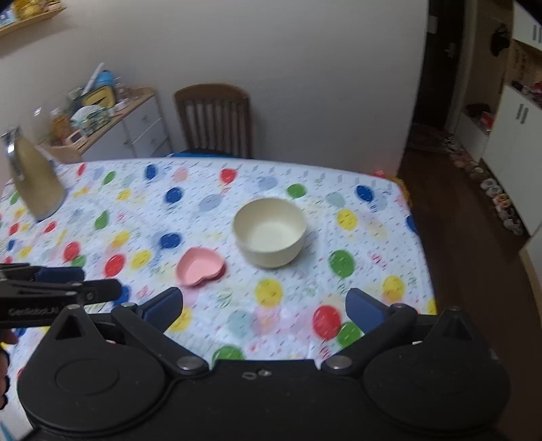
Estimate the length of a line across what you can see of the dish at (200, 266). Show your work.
True size ≈ 7.7 cm
Edges: (175, 274), (222, 256)
Size in the image = √((222 − 175)² + (274 − 256)²) = 50 px
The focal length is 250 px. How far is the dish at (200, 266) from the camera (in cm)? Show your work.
Distance = focal length × true size ÷ size in the image = 250 × 7.7 ÷ 50 = 38.5 cm
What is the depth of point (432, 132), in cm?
213.5
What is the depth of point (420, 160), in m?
1.84
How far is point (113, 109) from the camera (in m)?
0.89
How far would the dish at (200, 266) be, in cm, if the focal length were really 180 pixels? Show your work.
Distance = focal length × true size ÷ size in the image = 180 × 7.7 ÷ 50 = 27.7 cm
